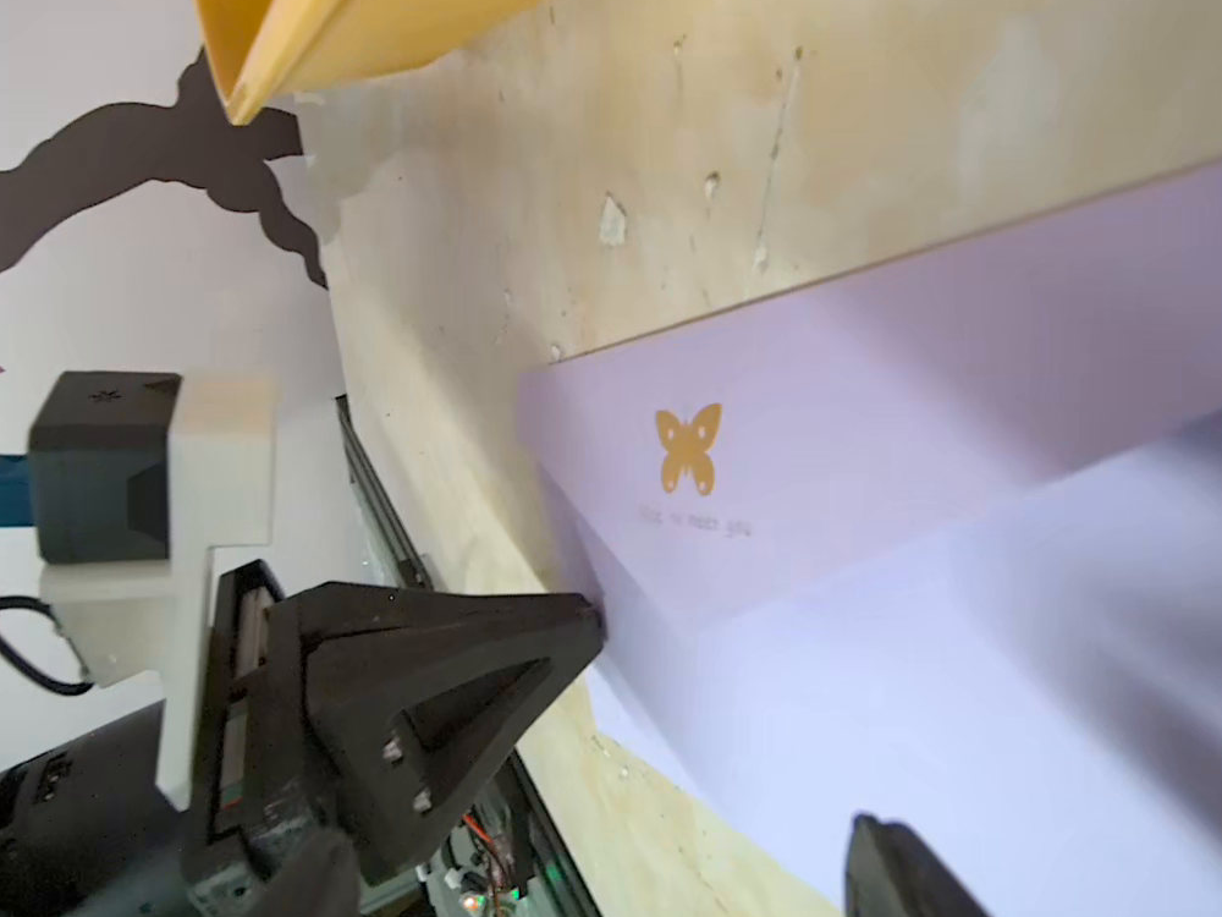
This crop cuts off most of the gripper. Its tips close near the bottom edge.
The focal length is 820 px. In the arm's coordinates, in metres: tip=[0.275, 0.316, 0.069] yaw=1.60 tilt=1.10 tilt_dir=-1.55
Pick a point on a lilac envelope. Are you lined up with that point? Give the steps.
Lilac envelope: at (1062, 592)
Going straight down, the gripper lands at: (961, 699)
Offset right in the image ≈ 0.010 m
Offset up in the image ≈ 0.025 m
Image right, in the arm's axes = (cos(yaw), sin(yaw)) = (cos(1.60), sin(1.60)) = (-0.029, 1.000)
Image up, in the arm's axes = (-sin(yaw), cos(yaw)) = (-1.000, -0.029)
Move = offset right × image right + offset up × image up = 0.010 × (-0.029, 1.000) + 0.025 × (-1.000, -0.029) = (-0.025, 0.009) m
Goal = tip + move = (0.275, 0.316) + (-0.025, 0.009) = (0.250, 0.325) m
Distance to move = √((-0.025)² + 0.009²) = 0.027 m
Lined up (within 0.02 m)? 0.027 ≥ 0.02, so no
